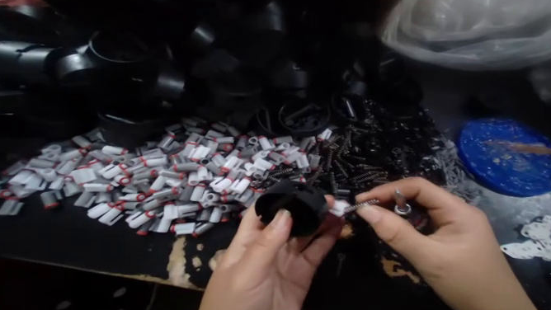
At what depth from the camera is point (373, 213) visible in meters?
0.18

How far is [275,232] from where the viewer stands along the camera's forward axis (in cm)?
19.5

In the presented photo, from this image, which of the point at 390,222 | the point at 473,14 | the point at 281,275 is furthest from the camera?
the point at 473,14

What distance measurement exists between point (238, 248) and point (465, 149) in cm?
27.6

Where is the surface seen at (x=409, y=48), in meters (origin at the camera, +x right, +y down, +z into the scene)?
(0.163, -0.174, 0.282)

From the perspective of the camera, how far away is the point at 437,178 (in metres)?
0.27

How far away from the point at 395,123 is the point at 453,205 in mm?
152

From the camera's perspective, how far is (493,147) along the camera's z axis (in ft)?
0.89

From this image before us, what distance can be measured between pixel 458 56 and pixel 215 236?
1.167 ft

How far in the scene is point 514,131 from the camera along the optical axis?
0.30m

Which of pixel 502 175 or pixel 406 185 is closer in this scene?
pixel 406 185

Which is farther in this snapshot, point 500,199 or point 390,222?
point 500,199

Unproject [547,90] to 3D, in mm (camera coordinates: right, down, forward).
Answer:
(389, -121, 312)

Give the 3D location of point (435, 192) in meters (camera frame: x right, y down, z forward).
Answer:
(0.106, 0.034, 0.168)

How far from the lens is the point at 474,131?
0.30 meters

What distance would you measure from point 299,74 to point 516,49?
0.776 feet

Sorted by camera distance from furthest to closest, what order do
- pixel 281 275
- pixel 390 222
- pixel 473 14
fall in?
1. pixel 473 14
2. pixel 281 275
3. pixel 390 222

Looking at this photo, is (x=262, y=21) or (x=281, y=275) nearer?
(x=281, y=275)

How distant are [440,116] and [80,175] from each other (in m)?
0.40

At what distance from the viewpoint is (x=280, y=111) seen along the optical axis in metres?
0.26

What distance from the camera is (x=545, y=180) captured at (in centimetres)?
27.3

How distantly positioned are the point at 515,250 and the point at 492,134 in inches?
6.67

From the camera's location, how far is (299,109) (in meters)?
0.26
